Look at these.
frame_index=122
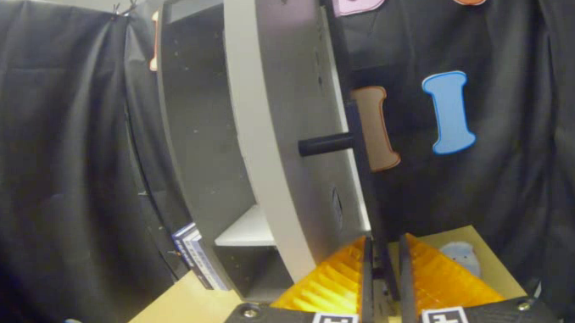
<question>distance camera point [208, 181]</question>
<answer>7.4 in.</answer>
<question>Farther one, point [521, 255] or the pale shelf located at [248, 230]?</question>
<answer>Point [521, 255].</answer>
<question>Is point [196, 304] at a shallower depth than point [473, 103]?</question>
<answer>No.</answer>
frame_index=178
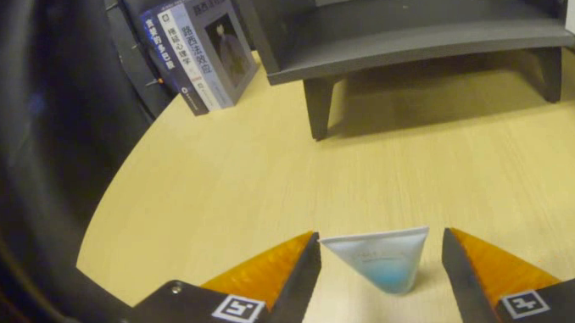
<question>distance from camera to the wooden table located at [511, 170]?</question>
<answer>2.8 in.</answer>
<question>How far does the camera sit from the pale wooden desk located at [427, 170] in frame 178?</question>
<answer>3.4 in.</answer>
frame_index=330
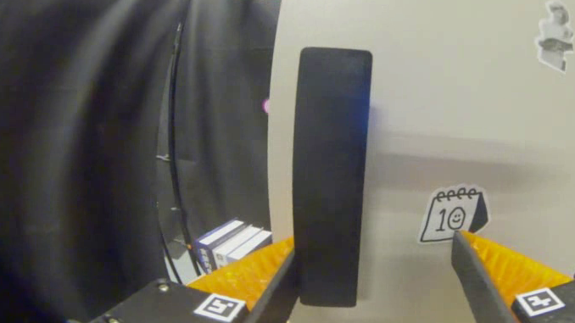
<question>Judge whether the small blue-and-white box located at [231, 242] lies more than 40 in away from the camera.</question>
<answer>No.</answer>
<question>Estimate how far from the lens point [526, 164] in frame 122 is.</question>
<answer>8.3 in.</answer>
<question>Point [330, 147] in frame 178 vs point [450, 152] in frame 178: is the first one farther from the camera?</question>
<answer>Yes.</answer>
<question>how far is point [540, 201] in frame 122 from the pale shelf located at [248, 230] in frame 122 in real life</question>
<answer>12.1 in.</answer>
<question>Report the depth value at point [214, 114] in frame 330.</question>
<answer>31.0 in.</answer>
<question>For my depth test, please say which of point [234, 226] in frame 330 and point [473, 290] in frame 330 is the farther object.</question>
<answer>Point [234, 226] in frame 330.</answer>
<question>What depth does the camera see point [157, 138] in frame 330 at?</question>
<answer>33.0 in.</answer>
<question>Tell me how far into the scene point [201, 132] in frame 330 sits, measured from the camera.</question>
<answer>32.1 in.</answer>
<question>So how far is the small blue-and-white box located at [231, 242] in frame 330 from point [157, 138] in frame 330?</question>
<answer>20.4 in.</answer>
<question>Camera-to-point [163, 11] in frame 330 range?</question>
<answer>25.8 in.</answer>
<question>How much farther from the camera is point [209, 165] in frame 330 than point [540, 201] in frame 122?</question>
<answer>24.2 in.</answer>
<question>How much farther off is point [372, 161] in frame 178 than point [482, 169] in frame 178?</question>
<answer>0.9 in.</answer>
